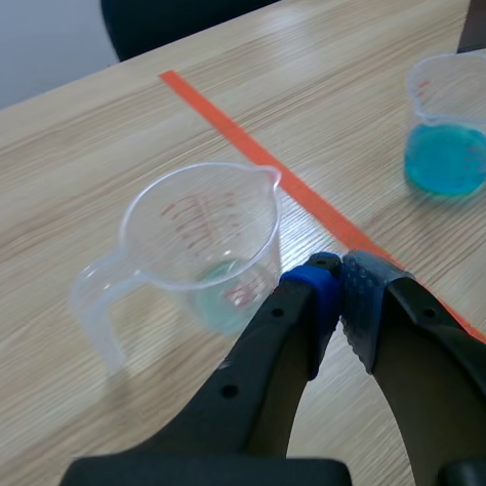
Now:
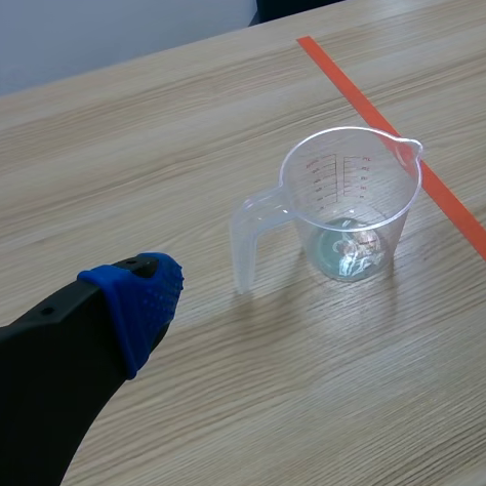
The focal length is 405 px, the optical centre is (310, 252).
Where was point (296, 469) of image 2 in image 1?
out of view
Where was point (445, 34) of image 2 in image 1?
[310, 50]
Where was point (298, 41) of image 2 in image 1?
[160, 77]
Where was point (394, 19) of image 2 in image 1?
[257, 42]
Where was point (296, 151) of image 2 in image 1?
[140, 201]
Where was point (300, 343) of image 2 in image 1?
hidden
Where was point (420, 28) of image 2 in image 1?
[285, 47]
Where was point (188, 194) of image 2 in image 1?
[43, 266]
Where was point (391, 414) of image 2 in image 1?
hidden
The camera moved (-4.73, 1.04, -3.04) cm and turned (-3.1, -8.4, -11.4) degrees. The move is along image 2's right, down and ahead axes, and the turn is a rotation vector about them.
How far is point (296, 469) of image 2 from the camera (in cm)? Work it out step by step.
In image 1: out of view, so can't triangulate
Estimated depth ≈ 25.2 cm
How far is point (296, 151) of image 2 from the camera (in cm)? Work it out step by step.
In image 1: (140, 201)
Lens distortion: small
With the camera's turn undone = (140, 201) rotated by (3.1, 8.4, 11.4) degrees = (219, 156)
Parallax in x = 219 - 296 = -77 px
Pixels from centre = 219 - 310 = -91 px
Depth = (focal length · move right - pixels from centre · move ahead) / parallax = (405 · (-4.73) - (-91) · (-3.04)) / (-77) = (-1915.65 - 276.64) / (-77) = -2192.29 / (-77) = 28.5 cm
